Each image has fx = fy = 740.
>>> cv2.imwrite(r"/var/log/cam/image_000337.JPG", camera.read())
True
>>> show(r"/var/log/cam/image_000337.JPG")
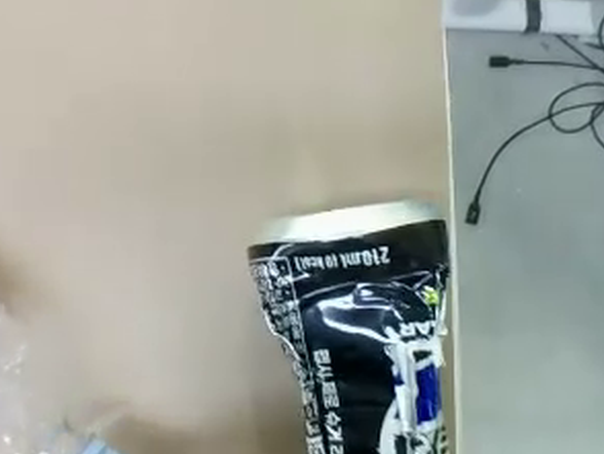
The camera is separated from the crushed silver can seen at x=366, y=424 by 17.2 centimeters.
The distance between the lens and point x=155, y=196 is 21.8 centimeters.
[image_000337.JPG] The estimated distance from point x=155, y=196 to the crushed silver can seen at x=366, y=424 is 9.3 centimeters.
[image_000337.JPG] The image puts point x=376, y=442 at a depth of 17.2 centimeters.
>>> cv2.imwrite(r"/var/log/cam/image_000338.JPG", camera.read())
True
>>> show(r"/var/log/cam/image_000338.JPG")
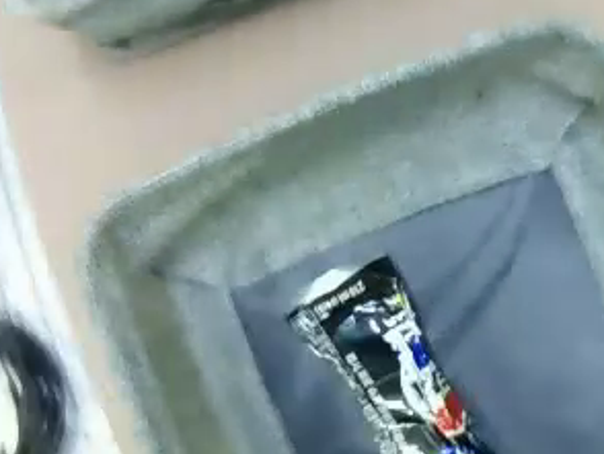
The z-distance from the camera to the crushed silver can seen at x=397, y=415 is 28.7 centimeters.
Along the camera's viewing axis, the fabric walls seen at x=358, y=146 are 32.8 centimeters out.
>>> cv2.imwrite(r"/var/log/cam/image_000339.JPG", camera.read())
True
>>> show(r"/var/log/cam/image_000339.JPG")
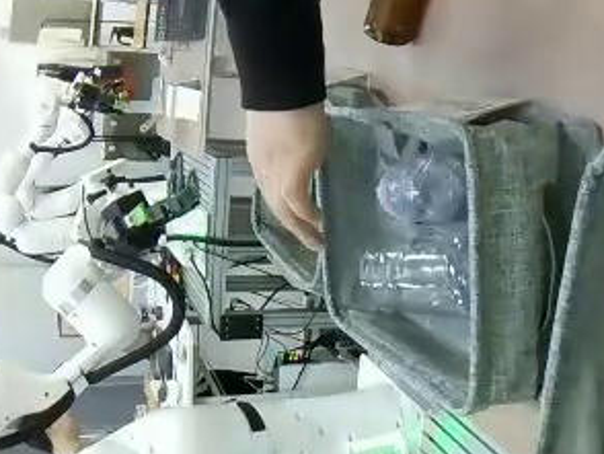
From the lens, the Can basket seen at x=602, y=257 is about 40.8 centimeters away.
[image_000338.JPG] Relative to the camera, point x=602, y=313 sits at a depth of 30.8 centimeters.
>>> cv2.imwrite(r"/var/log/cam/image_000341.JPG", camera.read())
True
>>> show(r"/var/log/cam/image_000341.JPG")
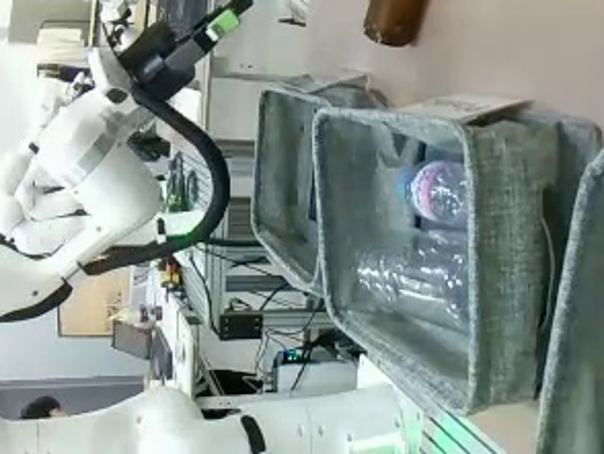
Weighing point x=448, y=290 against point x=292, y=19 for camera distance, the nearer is point x=448, y=290.
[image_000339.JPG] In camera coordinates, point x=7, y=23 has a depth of 557.3 centimeters.
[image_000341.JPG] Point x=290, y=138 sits 106.7 centimeters from the camera.
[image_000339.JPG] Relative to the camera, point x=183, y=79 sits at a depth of 244.0 centimeters.
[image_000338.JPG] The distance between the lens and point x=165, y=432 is 28.5 centimeters.
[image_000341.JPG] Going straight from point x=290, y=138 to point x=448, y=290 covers 44.8 centimeters.
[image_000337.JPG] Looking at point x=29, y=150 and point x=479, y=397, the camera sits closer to point x=29, y=150.
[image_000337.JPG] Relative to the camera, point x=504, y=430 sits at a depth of 110.2 centimeters.
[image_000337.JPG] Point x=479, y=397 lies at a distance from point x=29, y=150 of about 99.9 centimeters.
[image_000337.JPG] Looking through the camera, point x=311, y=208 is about 22.1 centimeters away.
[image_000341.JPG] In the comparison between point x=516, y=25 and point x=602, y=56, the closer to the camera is point x=602, y=56.
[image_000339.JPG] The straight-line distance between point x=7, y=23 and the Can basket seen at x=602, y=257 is 601.3 centimeters.
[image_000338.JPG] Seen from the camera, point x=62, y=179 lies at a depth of 38.4 centimeters.
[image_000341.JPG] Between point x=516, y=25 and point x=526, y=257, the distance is 22.7 centimeters.
